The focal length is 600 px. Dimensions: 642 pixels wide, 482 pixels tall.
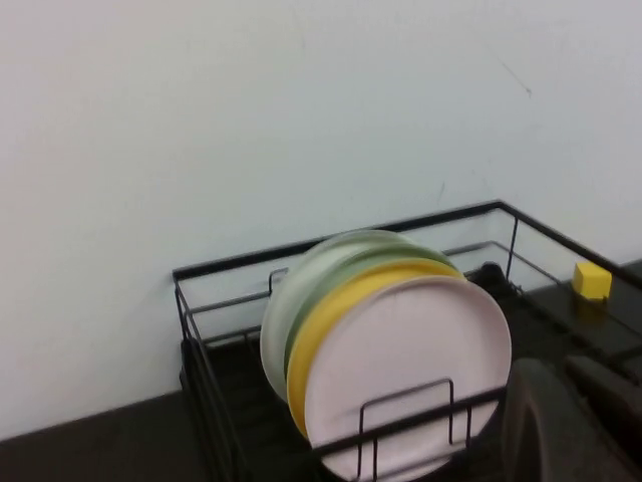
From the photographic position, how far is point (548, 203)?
79.2 centimetres

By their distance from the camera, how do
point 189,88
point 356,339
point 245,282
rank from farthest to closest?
1. point 245,282
2. point 189,88
3. point 356,339

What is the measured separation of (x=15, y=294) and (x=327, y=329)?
0.322 m

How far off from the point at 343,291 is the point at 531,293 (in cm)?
43.3

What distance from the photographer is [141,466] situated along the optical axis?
585 millimetres

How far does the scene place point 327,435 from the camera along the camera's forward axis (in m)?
0.486

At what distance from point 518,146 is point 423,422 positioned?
1.371 ft

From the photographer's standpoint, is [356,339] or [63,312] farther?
[63,312]

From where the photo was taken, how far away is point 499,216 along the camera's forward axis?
0.773m

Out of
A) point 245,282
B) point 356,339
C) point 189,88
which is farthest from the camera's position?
point 245,282

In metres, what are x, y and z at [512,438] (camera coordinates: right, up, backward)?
(0.035, -0.033, -0.108)

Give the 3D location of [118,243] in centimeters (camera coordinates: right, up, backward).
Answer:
(-19.9, 0.6, -61.0)

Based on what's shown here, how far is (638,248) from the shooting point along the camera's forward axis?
2.906ft

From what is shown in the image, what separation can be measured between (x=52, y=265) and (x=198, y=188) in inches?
6.25

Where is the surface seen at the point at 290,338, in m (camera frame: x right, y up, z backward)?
(-0.022, -0.075, -0.507)

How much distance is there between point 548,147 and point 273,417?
0.466 metres

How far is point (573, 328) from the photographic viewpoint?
74.0 centimetres

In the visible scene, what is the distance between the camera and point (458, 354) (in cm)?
53.0

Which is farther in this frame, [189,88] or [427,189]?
[427,189]

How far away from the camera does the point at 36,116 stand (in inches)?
21.15

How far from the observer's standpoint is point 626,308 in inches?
30.38

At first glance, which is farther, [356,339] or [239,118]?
[239,118]

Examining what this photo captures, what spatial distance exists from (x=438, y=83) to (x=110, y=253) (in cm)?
39.0
